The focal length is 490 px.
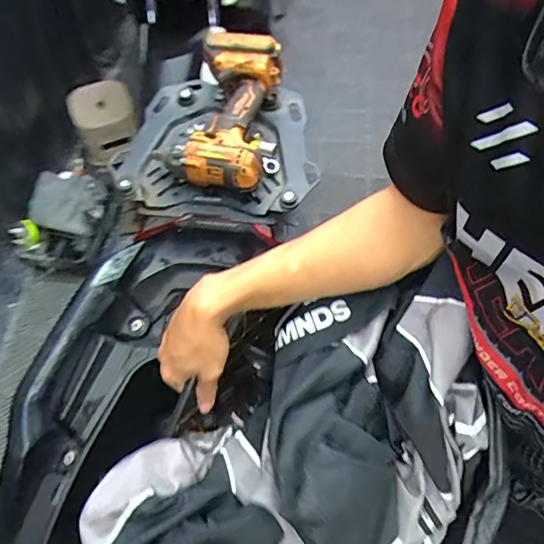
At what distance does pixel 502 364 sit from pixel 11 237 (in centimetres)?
153.9

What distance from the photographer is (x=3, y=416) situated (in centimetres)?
141.9

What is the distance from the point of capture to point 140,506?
0.44m

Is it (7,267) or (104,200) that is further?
(104,200)

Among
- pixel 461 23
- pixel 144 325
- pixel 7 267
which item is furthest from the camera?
pixel 7 267

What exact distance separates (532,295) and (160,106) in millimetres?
567

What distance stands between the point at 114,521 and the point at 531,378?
1.196 feet

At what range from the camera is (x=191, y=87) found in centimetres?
71.7

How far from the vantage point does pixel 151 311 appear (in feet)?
2.28

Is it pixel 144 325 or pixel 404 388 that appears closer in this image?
pixel 404 388

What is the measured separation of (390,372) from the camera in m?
0.47

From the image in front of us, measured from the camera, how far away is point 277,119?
687 millimetres

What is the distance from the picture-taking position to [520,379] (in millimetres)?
359

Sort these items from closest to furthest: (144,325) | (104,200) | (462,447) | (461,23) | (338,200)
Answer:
(461,23)
(462,447)
(144,325)
(104,200)
(338,200)

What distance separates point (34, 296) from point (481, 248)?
5.108 feet

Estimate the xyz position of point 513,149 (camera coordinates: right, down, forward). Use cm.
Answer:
(14.5, -7.3, 29.2)

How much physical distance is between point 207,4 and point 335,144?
792 millimetres

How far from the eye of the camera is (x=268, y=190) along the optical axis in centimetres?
65.9

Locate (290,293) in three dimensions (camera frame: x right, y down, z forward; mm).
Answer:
(18, 21, 479)

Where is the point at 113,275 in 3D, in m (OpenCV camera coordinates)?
(-0.215, 0.005, 0.660)

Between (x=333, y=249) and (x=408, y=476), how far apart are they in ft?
0.74

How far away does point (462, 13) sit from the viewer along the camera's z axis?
297 mm

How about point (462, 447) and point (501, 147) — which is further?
point (462, 447)
